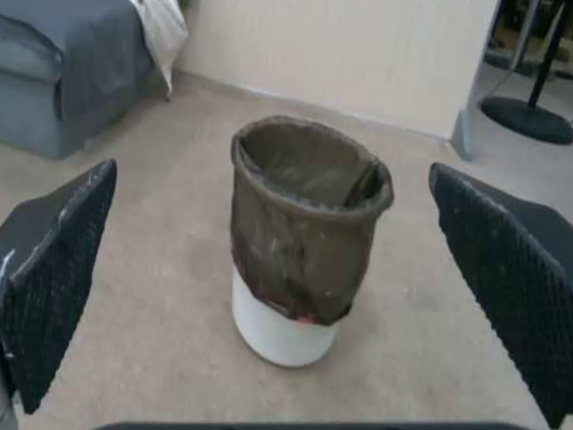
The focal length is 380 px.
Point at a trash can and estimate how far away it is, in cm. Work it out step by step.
Location: (305, 235)
Edges: (231, 240), (371, 242)
Apparent size = √((371 − 231)² + (242 − 240)²) = 140 px
Real size ≈ 20.9 cm
Depth = focal length × real size / apparent size = 380 × 20.9 / 140 = 56.7 cm
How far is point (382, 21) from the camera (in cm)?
141.3
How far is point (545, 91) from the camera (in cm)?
242.0
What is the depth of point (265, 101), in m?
1.516
